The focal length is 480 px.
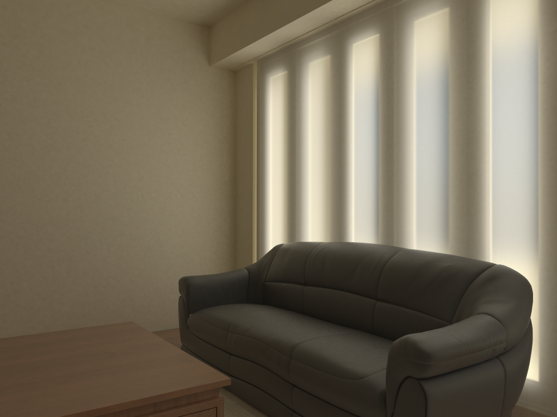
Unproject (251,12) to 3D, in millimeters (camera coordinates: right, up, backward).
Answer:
(-235, 1719, -4216)

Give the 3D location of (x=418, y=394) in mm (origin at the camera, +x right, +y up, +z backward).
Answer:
(526, -700, -1812)

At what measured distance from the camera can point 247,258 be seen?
4.83 metres

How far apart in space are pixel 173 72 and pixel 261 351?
3.05m

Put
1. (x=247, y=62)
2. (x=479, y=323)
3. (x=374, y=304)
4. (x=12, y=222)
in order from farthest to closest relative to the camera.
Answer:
(x=247, y=62) → (x=12, y=222) → (x=374, y=304) → (x=479, y=323)

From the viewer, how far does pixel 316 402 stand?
229cm

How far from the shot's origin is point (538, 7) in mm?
2463

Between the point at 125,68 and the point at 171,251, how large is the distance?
1.75m

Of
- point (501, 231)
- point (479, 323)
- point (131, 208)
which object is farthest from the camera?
point (131, 208)

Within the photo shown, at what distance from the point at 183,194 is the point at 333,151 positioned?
1686mm

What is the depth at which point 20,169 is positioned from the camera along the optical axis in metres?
3.90

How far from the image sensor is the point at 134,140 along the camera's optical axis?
4.43 m

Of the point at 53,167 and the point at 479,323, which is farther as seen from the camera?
the point at 53,167

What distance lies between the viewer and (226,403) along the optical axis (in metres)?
2.83

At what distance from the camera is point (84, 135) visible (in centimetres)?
419

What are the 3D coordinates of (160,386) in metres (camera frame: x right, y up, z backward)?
(-0.44, -0.66, -1.79)

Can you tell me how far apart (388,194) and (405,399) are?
1.68 metres

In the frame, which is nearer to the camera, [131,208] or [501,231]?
[501,231]

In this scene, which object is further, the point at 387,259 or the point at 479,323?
the point at 387,259

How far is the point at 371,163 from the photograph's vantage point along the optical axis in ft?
11.2

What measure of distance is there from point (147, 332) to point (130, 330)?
0.11m

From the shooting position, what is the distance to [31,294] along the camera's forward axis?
12.9 feet

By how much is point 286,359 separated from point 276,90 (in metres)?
2.67
